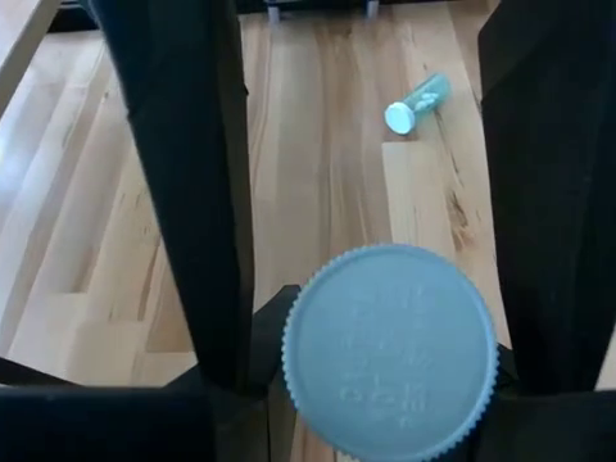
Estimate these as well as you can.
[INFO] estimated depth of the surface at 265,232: 0.309 meters
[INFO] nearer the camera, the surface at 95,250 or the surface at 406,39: the surface at 95,250
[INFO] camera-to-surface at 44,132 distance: 0.384 meters
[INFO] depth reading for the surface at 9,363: 0.195 meters
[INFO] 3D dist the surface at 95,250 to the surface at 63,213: 0.051 meters
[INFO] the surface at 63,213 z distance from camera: 0.333 meters
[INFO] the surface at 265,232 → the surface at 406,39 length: 0.254 meters
